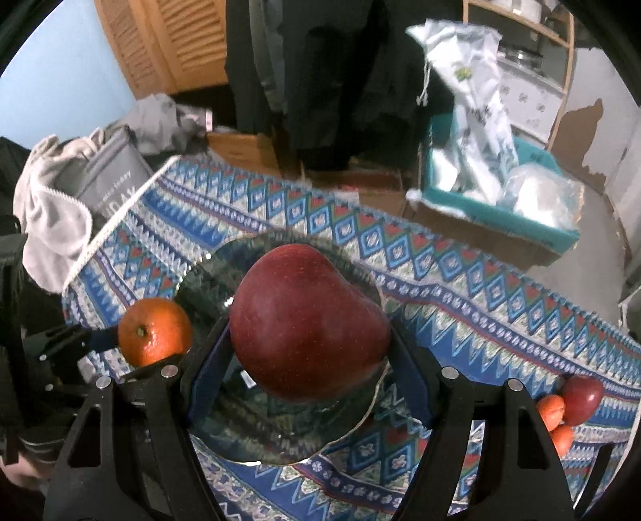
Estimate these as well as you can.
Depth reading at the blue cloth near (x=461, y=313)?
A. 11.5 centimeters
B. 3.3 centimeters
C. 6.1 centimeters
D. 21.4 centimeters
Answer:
D. 21.4 centimeters
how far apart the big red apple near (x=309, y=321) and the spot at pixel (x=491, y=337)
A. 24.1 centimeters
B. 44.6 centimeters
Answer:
A. 24.1 centimeters
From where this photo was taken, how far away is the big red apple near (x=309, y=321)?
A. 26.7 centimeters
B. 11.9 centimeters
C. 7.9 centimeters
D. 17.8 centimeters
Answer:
C. 7.9 centimeters
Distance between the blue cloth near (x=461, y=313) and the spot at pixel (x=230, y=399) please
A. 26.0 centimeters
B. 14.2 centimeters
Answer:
A. 26.0 centimeters
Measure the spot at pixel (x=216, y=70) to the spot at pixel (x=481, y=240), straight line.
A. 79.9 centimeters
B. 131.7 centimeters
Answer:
A. 79.9 centimeters
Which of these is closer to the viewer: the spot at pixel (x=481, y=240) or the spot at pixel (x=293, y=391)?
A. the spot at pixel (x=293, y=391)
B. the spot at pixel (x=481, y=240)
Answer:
A. the spot at pixel (x=293, y=391)
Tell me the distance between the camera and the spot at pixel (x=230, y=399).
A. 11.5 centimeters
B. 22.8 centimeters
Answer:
B. 22.8 centimeters
